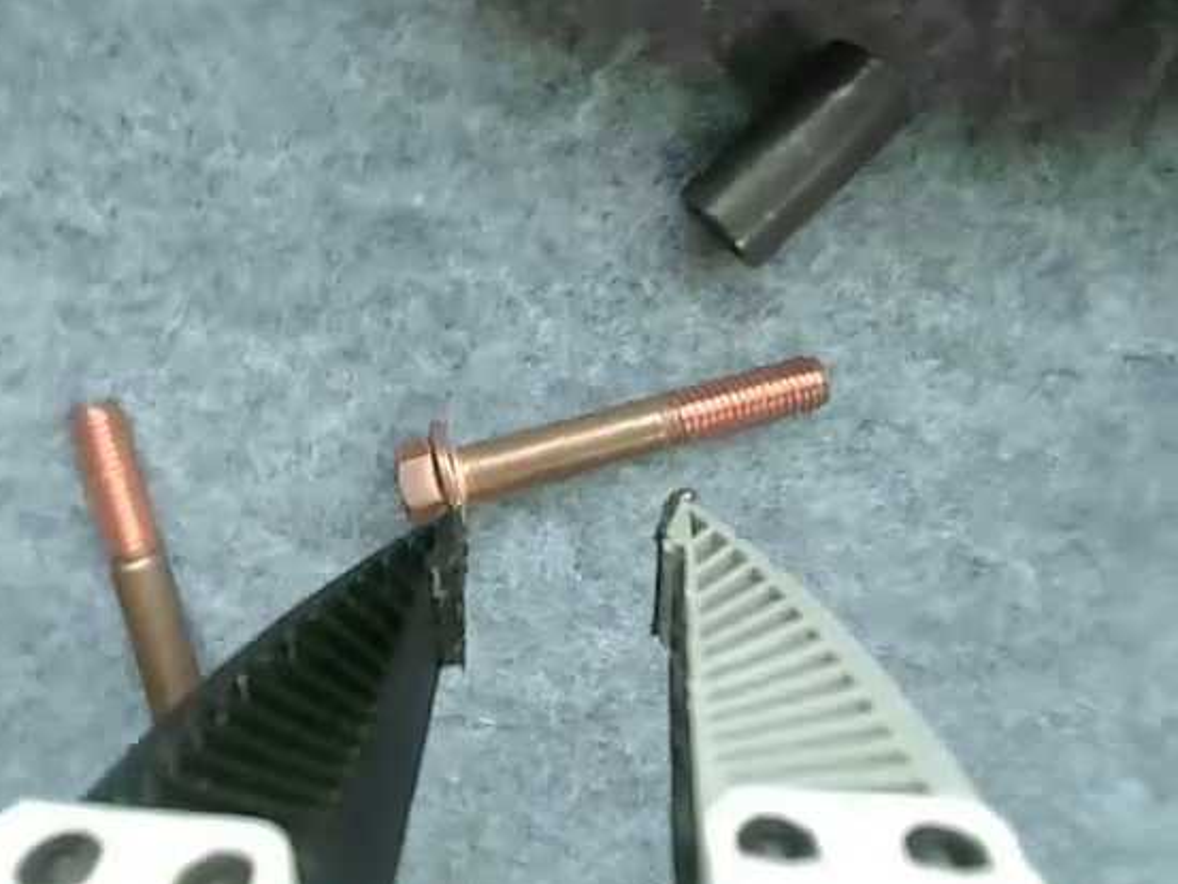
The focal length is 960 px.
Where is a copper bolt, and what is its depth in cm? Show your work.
Location: (442, 476)
Endpoints: (398, 481), (816, 362)
Apparent size = √((816 - 398)² + (481 - 362)²) = 435 px
Actual size ≈ 7.5 cm
Depth = focal length · actual size / apparent size = 960 · 7.5 / 435 = 16.6 cm
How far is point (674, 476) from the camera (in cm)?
17.4
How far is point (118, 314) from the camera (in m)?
0.165
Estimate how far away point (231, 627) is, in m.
0.179
